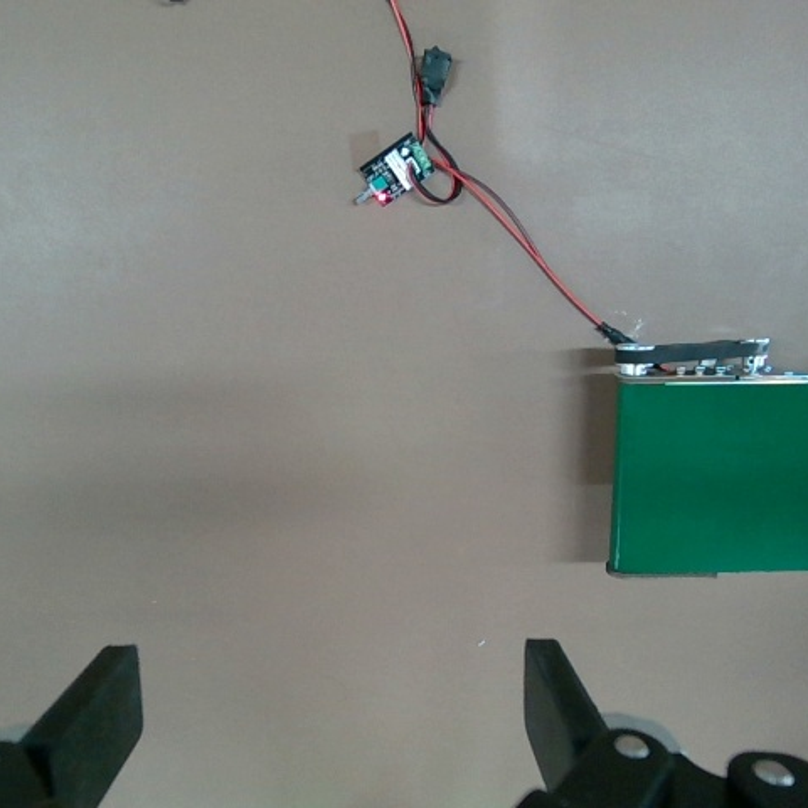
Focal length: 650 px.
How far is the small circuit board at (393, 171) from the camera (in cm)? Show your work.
Real size ≈ 6.2 cm
Endpoints: (357, 196), (424, 152)
Size in the image = √((424 - 357)² + (196 - 152)²) = 80 px
Distance from the camera = focal length × real size / size in the image = 650 × 6.2 / 80 = 50.4 cm
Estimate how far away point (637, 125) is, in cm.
49.9
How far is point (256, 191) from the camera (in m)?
0.52
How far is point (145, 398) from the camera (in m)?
0.56
